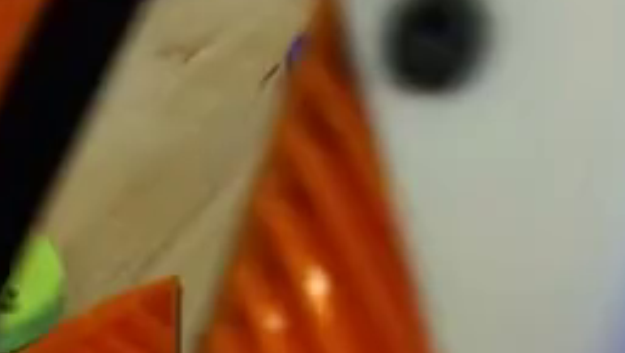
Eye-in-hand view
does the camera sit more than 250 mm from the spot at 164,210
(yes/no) Yes.
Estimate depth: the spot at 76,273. 429 mm.
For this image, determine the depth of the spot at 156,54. 672 mm.
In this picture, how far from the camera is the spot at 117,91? 606 mm.
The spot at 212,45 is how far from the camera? 710 mm.
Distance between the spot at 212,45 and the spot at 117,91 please 126 mm.
